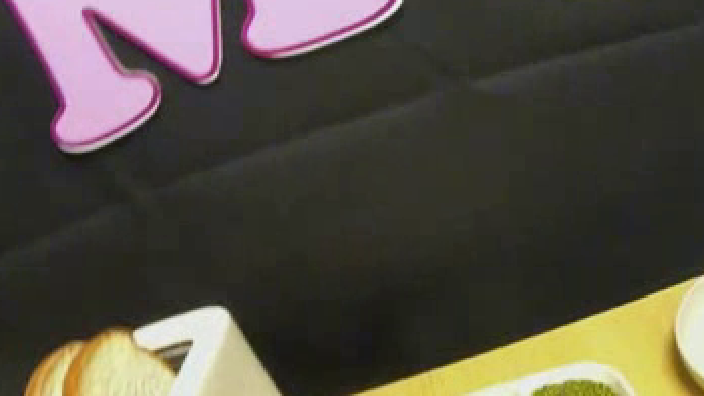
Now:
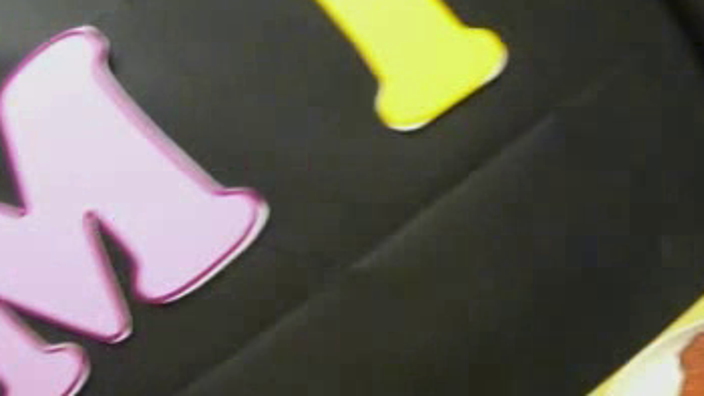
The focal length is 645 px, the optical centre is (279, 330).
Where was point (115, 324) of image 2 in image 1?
[207, 65]
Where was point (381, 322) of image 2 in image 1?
[480, 153]
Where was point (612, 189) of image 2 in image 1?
out of view
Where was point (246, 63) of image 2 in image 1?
out of view
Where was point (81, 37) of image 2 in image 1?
out of view
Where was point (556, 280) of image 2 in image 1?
[657, 176]
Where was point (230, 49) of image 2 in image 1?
out of view
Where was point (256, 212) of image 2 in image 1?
out of view
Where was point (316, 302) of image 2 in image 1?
[424, 111]
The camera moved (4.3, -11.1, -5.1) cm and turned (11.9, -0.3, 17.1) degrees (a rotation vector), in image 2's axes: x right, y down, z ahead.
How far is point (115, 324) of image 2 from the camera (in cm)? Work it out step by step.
In image 1: (207, 65)
Lens distortion: too large to triangulate
Depth ≈ 62.6 cm
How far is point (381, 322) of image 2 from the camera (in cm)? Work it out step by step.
In image 1: (480, 153)
Lens distortion: too large to triangulate
Depth ≈ 65.8 cm
